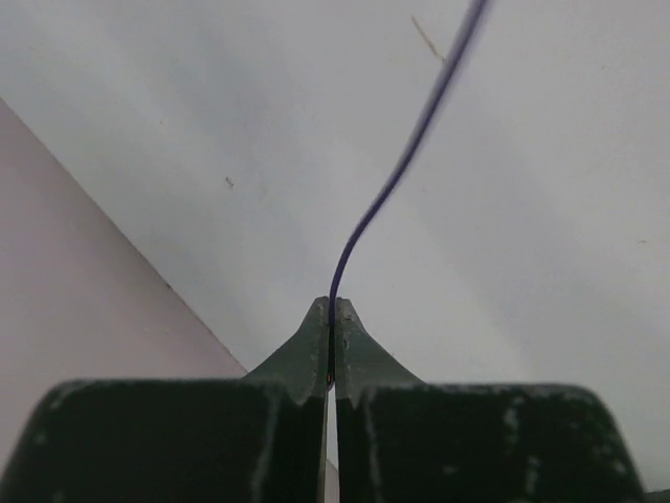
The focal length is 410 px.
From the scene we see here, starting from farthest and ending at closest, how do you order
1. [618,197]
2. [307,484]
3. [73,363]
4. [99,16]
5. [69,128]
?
[73,363] > [69,128] > [99,16] > [618,197] > [307,484]

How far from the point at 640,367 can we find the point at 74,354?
36.8 cm

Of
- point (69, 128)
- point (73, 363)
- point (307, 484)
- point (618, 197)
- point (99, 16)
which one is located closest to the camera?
point (307, 484)

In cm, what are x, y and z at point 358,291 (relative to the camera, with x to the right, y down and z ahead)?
(1.2, 2.7, 25.3)

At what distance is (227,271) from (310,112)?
12.3 centimetres

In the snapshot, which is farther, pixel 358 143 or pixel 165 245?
pixel 165 245

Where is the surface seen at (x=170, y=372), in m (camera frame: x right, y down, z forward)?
(-0.139, 0.103, 0.334)

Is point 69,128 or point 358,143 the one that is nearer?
point 358,143

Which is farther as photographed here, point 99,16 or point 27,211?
point 27,211

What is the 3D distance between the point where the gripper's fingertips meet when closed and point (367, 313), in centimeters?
11.3

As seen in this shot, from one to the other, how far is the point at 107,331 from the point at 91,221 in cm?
8.8

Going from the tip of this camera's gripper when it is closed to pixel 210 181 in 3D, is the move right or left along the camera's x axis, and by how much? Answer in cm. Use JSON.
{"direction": "left", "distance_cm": 7.6}

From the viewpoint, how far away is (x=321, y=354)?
90 millimetres

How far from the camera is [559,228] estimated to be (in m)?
0.203

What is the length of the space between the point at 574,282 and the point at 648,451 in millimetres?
130

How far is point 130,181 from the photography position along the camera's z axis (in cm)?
26.8

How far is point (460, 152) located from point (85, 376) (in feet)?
0.961

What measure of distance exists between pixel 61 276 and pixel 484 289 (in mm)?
306

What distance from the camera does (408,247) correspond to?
231 millimetres

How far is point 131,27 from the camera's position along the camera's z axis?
0.725 feet

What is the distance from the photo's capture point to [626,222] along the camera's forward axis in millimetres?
193

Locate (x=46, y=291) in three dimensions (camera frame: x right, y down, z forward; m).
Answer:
(-0.217, 0.033, 0.299)

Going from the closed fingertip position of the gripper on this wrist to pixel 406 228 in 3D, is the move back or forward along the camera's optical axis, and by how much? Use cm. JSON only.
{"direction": "forward", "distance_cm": 7.7}

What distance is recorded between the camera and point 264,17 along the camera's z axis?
0.654ft

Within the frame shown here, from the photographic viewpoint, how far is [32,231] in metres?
0.305

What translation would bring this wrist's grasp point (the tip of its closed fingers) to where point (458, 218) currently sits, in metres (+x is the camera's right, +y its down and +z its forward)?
(0.065, -0.033, 0.066)

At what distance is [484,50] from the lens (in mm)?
179
